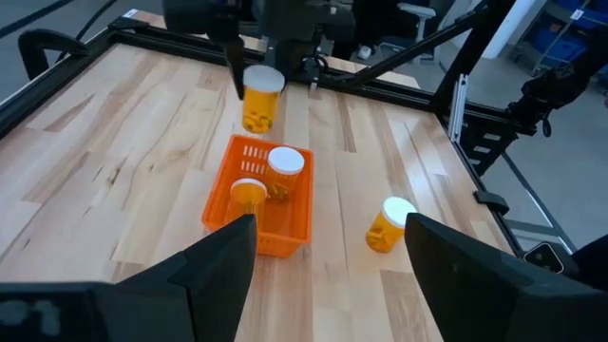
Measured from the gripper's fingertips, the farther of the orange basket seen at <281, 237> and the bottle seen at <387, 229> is the bottle.
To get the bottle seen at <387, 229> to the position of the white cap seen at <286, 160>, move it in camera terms 124 mm left, 85 mm up and 8 mm forward.
